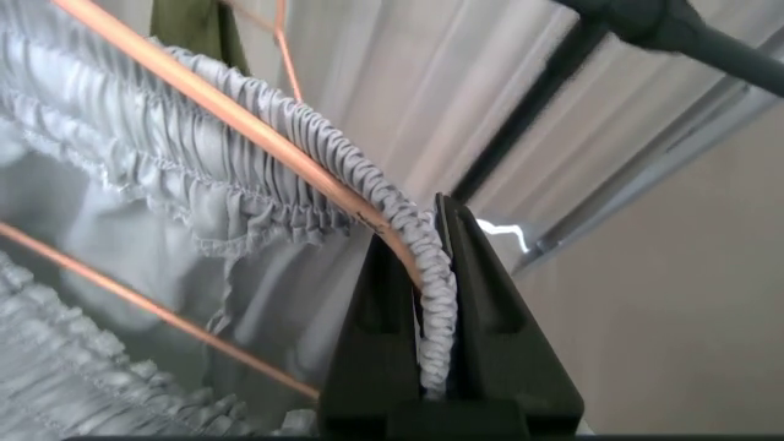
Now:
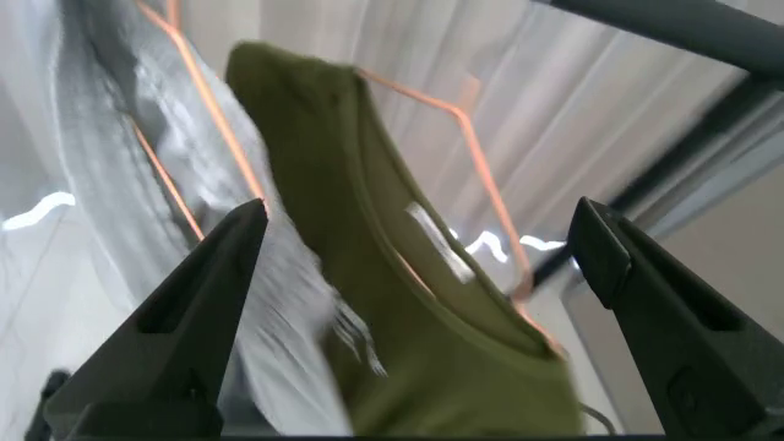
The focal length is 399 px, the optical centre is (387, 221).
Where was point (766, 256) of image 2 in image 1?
[688, 242]
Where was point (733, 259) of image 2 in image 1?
[661, 244]
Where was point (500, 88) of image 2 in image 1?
[446, 69]
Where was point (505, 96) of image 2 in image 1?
[451, 77]
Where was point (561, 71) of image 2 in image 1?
[505, 55]
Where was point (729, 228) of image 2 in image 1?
[659, 215]
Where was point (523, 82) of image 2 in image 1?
[469, 64]
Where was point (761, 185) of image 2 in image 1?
[688, 175]
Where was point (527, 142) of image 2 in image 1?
[474, 126]
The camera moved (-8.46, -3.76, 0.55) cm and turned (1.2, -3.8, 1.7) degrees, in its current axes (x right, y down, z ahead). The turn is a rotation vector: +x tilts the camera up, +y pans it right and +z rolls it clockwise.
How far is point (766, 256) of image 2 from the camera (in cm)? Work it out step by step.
In image 1: (688, 242)
Lens distortion: too large to triangulate
Depth: about 103.7 cm
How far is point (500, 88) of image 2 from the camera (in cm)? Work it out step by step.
In image 1: (446, 69)
Lens distortion: small
With the camera's turn undone = (446, 69) rotated by (-1.2, 3.8, -1.7) degrees = (468, 75)
Disparity in x = 468 - 500 = -32 px
Pixels from centre = 468 - 387 = 81 px
Depth = (focal length * move right - pixels from centre * move ahead) / disparity = (399 * (-8.46) - 81 * 0.55) / (-32) = (-3375.54 - 44.55) / (-32) = -3420.09 / (-32) = 106.9 cm
